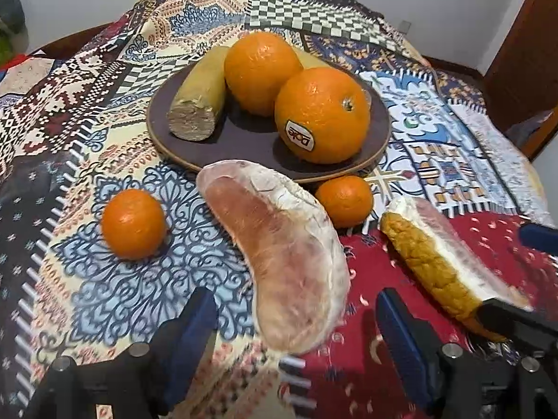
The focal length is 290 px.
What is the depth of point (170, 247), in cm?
14.8
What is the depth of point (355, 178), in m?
0.16
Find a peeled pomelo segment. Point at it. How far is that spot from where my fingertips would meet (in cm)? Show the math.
Where the fingertips would meet: pixel (295, 293), depth ≈ 13.1 cm
Peeled pomelo segment: pixel (286, 253), depth ≈ 12.6 cm
Ahead = object depth - fingertip depth = 12.6 - 13.1 = -0.5 cm
Right of the fingertips ≈ -0.4 cm
Down from the fingertips ≈ -1.9 cm
Total distance = √(ahead² + right² + down²) = √((-0.5)² + (-0.4)² + (-1.9)²) = 2.0 cm
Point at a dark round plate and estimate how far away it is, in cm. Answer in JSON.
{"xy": [248, 141], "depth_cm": 20.1}
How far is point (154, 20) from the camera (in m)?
0.30
